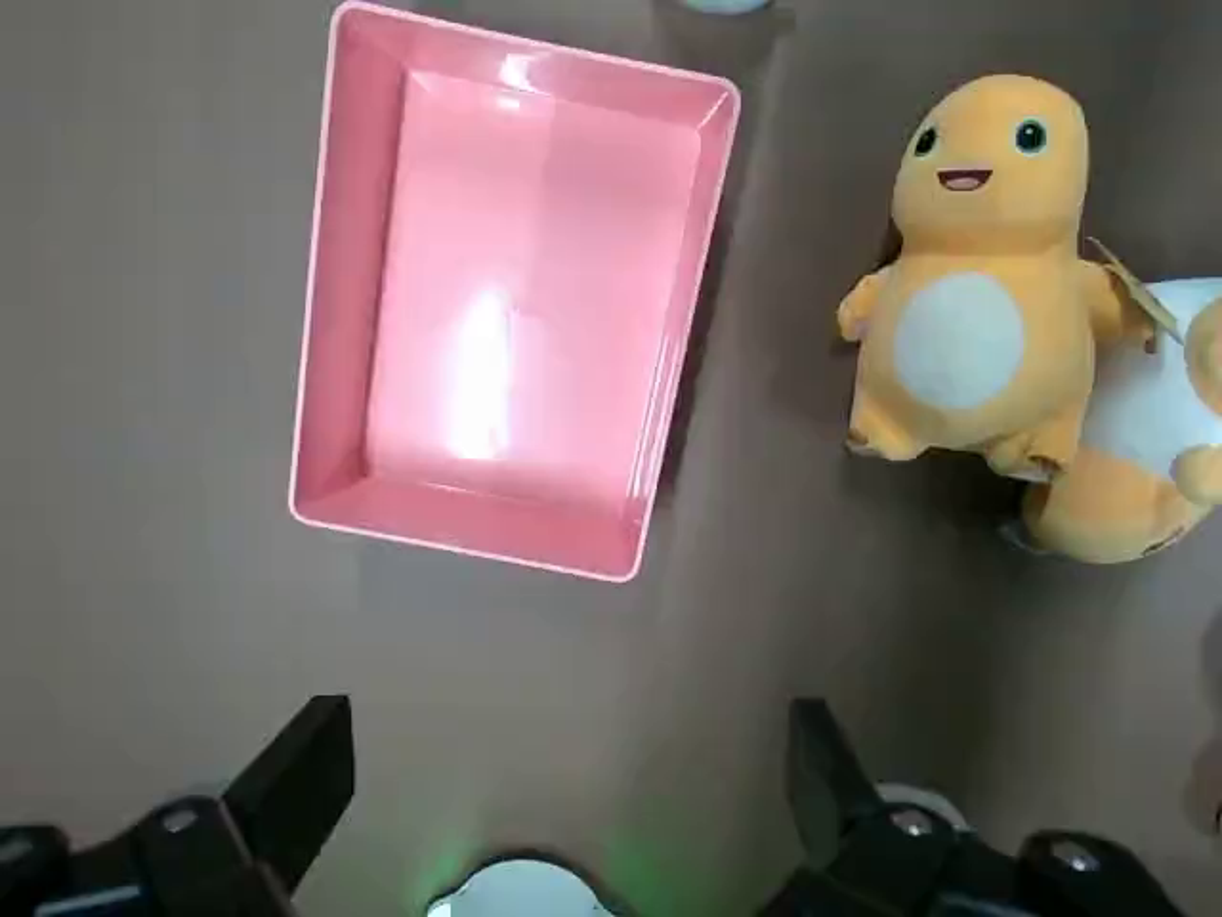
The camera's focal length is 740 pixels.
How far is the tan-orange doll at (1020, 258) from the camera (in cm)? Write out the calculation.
Actual span ≈ 20.7 cm
Edges: (940, 445), (1082, 115)
Apparent span = √((1082 − 940)² + (445 − 115)²) = 359 px
Distance = focal length × actual span / apparent span = 740 × 20.7 / 359 = 42.7 cm
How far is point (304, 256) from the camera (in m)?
0.552
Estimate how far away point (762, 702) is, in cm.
64.0
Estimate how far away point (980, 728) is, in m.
0.645
